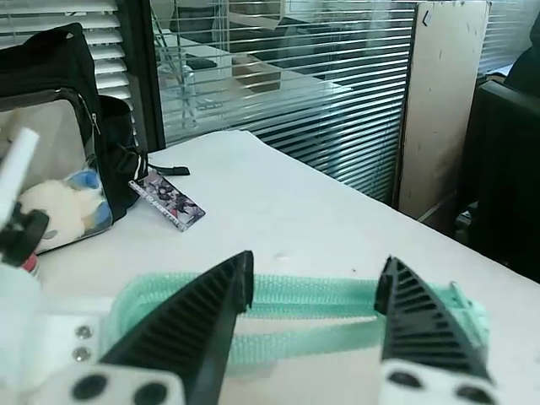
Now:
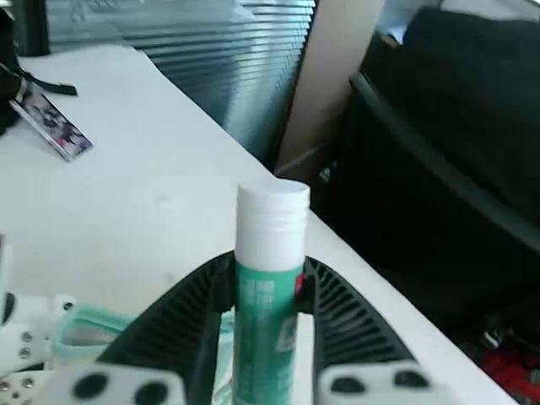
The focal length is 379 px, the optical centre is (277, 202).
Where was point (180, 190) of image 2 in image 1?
[298, 244]
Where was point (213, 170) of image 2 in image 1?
[331, 220]
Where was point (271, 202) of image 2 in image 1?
moved
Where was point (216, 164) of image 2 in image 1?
[333, 213]
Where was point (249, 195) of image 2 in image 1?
moved
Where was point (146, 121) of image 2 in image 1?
[255, 184]
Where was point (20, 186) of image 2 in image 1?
[138, 259]
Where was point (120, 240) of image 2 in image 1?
hidden
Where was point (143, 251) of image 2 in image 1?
hidden
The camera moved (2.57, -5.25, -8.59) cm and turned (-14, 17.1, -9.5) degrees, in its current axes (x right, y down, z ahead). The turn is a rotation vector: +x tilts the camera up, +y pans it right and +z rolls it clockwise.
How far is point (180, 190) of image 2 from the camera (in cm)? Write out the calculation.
Match in image 1: (298, 244)
Lens distortion: small
Corrected for the turn = (298, 244) rotated by (14, -17.1, 9.5) degrees = (183, 144)
Disparity in y = 144 - 190 = -46 px
Pixels from centre = 144 - 202 = -58 px
Depth = (focal length * move down - pixels from centre * move ahead) / disparity = (379 * (-5.25) - (-58) * (-8.59)) / (-46) = (-1989.75 - 498.22) / (-46) = -2487.97 / (-46) = 54.1 cm
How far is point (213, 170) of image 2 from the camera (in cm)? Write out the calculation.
Match in image 1: (331, 220)
Lens distortion: small
Corrected for the turn = (331, 220) rotated by (14, -17.1, 9.5) degrees = (221, 125)
Disparity in y = 125 - 170 = -45 px
Pixels from centre = 125 - 202 = -77 px
Depth = (focal length * move down - pixels from centre * move ahead) / disparity = (379 * (-5.25) - (-77) * (-8.59)) / (-45) = (-1989.75 - 661.43) / (-45) = -2651.18 / (-45) = 58.9 cm
